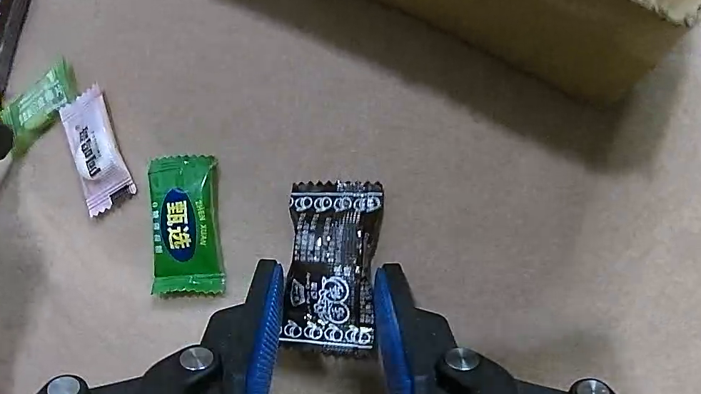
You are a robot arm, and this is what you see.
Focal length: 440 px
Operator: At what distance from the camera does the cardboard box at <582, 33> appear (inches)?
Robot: 3.5 inches
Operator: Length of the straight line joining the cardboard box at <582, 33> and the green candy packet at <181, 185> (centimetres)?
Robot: 12.5 centimetres
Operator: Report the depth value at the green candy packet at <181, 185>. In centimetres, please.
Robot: 13.9 centimetres
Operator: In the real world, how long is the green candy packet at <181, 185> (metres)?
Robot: 0.045 metres
